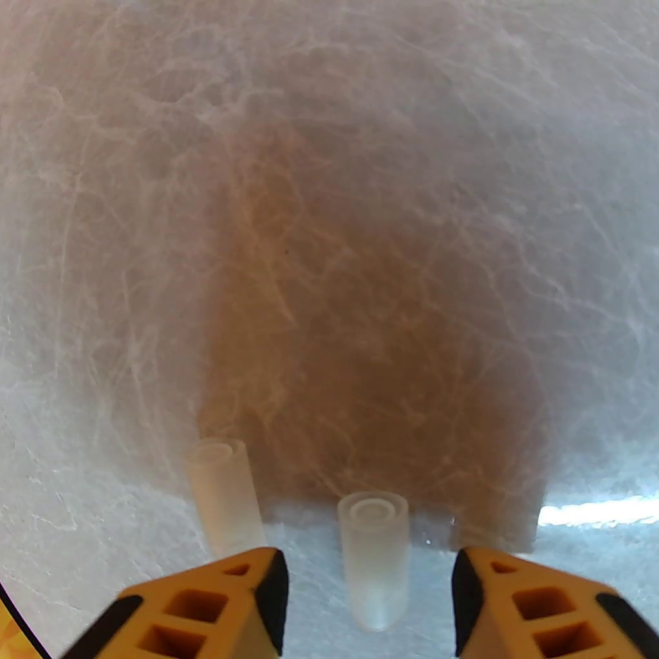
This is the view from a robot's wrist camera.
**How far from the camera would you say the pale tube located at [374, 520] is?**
Around 3.4 inches.

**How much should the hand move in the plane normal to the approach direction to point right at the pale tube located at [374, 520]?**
Right by 0.3 inches, then up by 0.4 inches.

